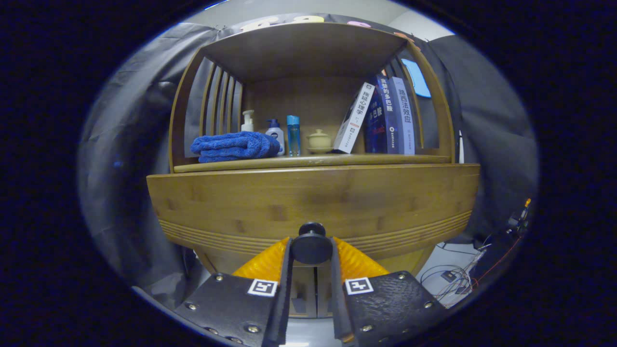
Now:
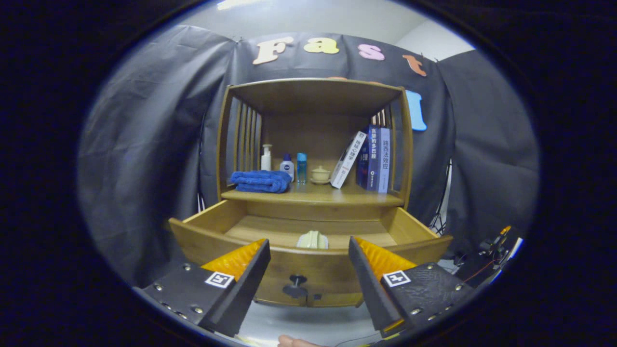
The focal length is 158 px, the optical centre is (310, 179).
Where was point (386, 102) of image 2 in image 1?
[391, 54]
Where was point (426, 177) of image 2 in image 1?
hidden
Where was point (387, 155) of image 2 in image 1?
[407, 106]
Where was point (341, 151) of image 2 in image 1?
[344, 111]
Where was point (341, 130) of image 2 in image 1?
[341, 91]
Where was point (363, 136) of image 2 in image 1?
[371, 87]
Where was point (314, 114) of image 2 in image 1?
[304, 77]
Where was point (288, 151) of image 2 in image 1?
[276, 117]
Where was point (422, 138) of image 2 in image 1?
[429, 106]
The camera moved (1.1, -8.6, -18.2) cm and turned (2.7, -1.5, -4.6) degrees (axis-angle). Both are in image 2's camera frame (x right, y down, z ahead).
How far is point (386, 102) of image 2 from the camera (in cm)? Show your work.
Match in image 1: (391, 54)
Lens distortion: too large to triangulate
Estimated depth ≈ 45.9 cm
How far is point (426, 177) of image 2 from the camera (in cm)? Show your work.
Match in image 1: hidden, so can't triangulate
Estimated depth ≈ 79.3 cm
